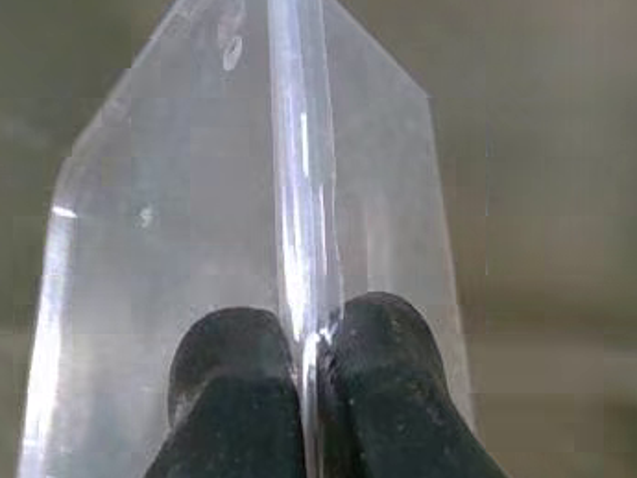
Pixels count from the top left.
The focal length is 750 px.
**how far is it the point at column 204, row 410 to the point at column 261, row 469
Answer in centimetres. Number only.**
1.0

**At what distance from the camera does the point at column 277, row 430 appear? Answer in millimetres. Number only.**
65

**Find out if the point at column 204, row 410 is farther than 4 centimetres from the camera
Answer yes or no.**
Yes

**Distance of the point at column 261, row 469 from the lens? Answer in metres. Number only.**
0.061

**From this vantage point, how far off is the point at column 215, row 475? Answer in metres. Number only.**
0.060

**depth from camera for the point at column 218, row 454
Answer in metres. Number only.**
0.062

